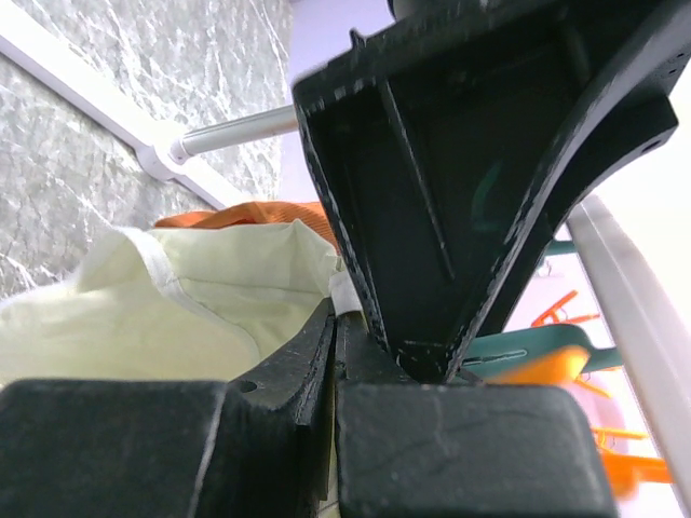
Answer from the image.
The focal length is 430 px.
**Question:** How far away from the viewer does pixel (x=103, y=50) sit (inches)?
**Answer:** About 15.7 in.

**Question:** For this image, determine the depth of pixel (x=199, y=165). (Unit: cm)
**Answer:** About 48.0 cm.

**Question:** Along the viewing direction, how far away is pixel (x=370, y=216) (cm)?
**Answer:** About 11.0 cm.

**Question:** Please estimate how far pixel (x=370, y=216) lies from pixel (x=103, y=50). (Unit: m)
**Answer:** About 0.420 m.

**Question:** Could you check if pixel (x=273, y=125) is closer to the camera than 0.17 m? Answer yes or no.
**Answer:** No.

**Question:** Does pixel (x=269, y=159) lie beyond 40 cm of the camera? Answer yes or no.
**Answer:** Yes.

